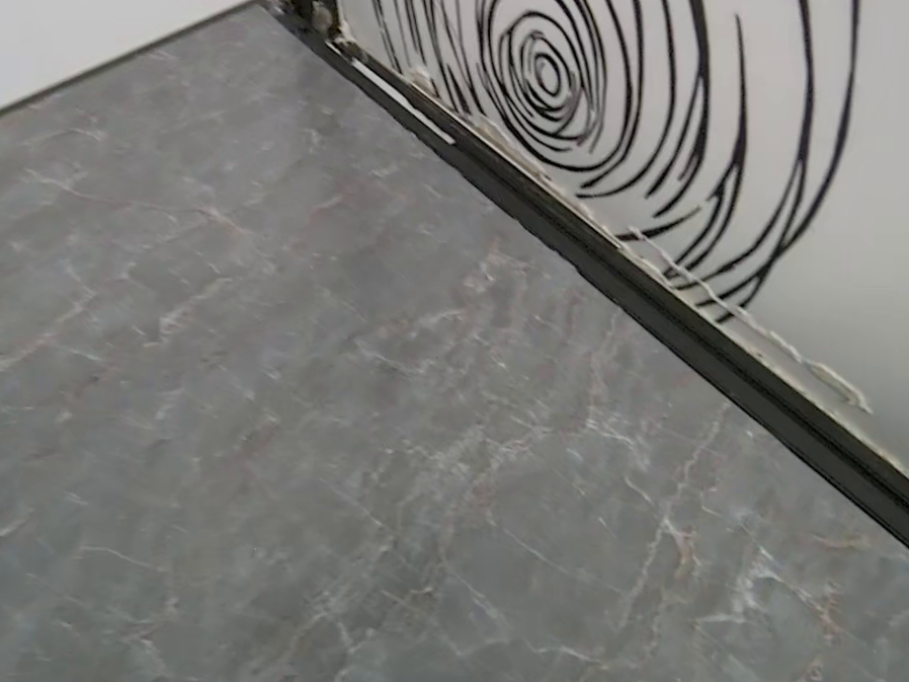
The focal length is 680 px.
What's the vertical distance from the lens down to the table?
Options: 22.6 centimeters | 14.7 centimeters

22.6 centimeters

